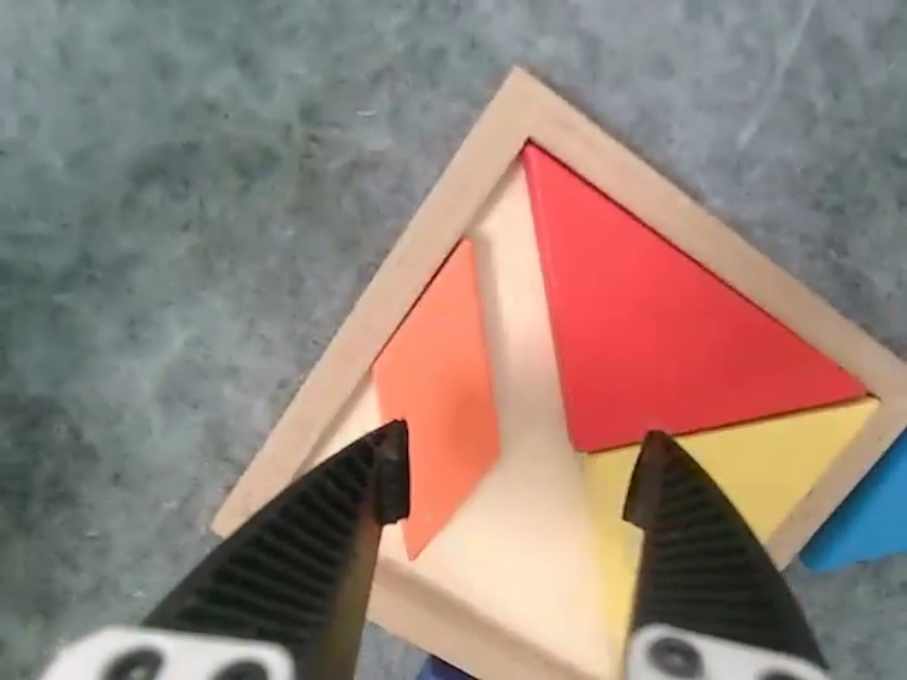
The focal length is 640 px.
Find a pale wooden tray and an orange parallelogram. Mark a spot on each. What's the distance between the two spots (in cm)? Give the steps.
Pale wooden tray: at (407, 271), depth ≈ 13.9 cm
Orange parallelogram: at (441, 390), depth ≈ 14.6 cm
Offset across the image ≈ 2.7 cm
Depth offset = 14.6 - 13.9 = 0.7 cm
Straight-line distance = √(offset across the image² + depth offset²) = √(2.7² + 0.7²) = 2.8 cm
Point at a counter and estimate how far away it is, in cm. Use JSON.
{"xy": [158, 213], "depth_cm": 14.4}
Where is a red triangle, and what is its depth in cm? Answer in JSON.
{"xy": [652, 326], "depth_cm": 14.2}
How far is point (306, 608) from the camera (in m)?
0.082
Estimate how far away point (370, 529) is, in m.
0.104
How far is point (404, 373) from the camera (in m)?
0.145
